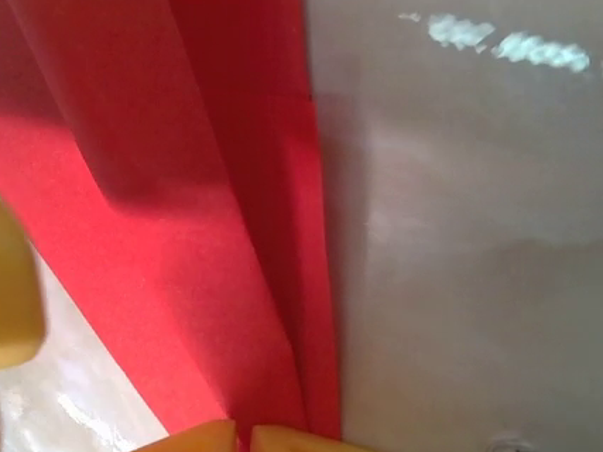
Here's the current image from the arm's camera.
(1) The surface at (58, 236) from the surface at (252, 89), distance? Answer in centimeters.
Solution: It's about 5.4 cm.
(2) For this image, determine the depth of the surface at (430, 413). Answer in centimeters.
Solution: Close to 7.1 cm.
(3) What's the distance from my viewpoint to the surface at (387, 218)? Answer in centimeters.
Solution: Looks like 6.8 cm.
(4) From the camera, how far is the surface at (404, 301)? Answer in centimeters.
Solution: It's about 6.9 cm away.
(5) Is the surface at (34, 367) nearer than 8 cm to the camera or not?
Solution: no
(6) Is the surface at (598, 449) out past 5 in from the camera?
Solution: no
